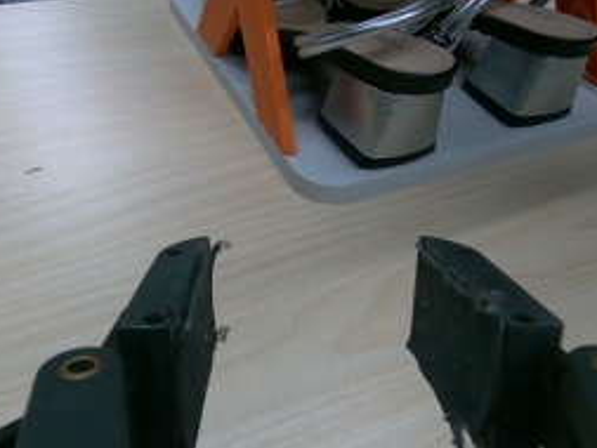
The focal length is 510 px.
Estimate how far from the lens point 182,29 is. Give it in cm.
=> 37.8
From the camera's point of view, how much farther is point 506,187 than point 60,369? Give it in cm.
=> 22.4
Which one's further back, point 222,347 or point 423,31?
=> point 423,31
